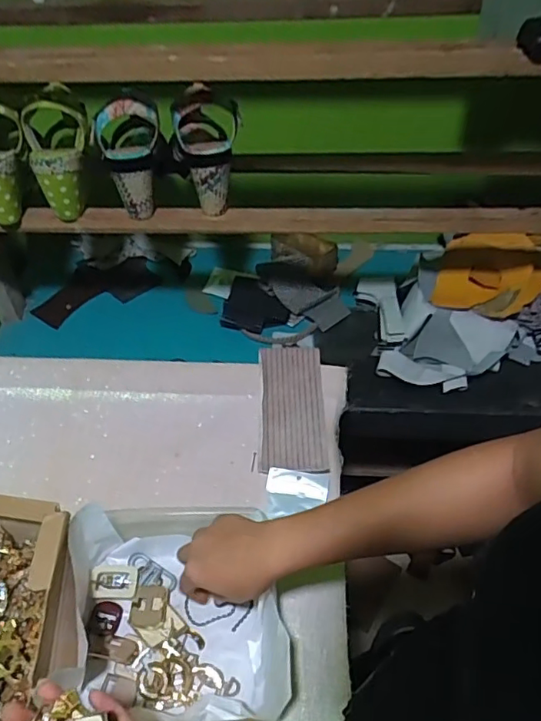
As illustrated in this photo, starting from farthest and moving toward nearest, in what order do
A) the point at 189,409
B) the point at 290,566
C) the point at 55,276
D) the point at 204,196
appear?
1. the point at 55,276
2. the point at 204,196
3. the point at 189,409
4. the point at 290,566

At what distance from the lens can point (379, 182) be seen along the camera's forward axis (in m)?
0.962

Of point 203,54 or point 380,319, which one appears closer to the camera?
point 203,54

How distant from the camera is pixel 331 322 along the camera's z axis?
1000 mm

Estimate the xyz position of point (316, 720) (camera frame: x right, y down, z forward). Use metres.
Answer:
(0.042, 0.327, 0.460)

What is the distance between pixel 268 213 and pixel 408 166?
28.1 centimetres

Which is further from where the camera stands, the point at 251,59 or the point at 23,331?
the point at 23,331

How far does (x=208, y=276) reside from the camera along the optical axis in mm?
1133

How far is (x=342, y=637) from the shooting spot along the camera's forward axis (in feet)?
1.667

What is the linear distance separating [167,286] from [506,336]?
0.604m

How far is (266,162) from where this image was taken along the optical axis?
36.26 inches

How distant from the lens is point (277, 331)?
0.984m

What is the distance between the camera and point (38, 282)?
1.043 m

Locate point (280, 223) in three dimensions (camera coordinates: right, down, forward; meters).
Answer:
(0.010, -0.180, 0.780)

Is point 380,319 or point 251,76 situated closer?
point 251,76

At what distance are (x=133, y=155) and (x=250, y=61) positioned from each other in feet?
0.571

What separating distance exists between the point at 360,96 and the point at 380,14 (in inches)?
7.13

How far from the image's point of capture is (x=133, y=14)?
29.41 inches

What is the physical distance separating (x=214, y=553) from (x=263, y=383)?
300 mm

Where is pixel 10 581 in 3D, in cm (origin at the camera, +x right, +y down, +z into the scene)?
(-25.7, 21.8, 49.6)

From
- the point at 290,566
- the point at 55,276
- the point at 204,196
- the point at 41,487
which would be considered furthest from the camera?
the point at 55,276

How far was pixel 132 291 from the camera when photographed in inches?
42.06

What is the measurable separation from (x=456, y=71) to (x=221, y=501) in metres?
0.544
